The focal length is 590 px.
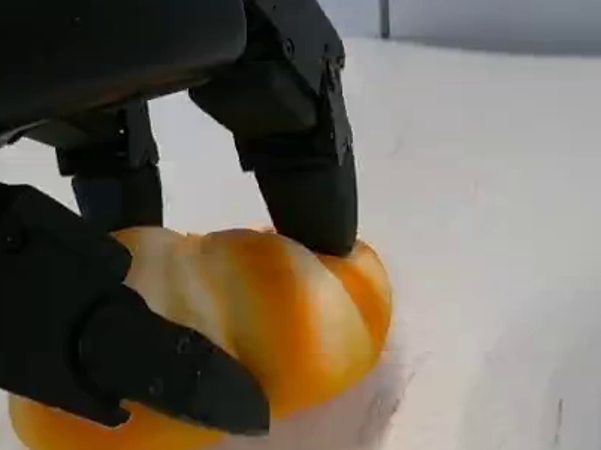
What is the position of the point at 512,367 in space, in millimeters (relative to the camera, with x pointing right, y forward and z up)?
(65, 189, -44)

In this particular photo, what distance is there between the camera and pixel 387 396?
7.21 inches

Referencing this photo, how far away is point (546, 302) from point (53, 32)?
19.3cm

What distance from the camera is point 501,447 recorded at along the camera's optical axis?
0.166 m

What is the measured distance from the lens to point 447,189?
27.7cm

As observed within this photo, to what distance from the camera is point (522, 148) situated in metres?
0.302

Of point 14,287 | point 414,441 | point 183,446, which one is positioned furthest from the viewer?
point 414,441

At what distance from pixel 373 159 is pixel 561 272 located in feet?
0.377

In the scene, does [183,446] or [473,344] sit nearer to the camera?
[183,446]

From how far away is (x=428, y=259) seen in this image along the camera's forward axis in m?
0.235

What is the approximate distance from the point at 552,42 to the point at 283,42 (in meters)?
0.377

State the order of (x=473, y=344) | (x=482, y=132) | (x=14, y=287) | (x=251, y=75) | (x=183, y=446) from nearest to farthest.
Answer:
(x=14, y=287) → (x=251, y=75) → (x=183, y=446) → (x=473, y=344) → (x=482, y=132)

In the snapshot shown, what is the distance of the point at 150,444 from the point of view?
134mm

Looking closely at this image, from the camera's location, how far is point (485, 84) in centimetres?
37.6

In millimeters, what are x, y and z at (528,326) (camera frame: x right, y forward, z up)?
(75, 202, -34)

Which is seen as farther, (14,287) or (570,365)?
(570,365)

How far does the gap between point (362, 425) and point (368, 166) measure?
0.154m

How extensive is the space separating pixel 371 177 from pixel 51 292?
8.68 inches

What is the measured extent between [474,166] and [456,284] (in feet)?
0.292

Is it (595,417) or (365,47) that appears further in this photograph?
(365,47)

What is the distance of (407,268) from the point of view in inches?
9.13

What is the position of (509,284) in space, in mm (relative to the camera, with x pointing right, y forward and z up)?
(75, 220, -22)

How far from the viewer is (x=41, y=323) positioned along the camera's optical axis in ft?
0.276
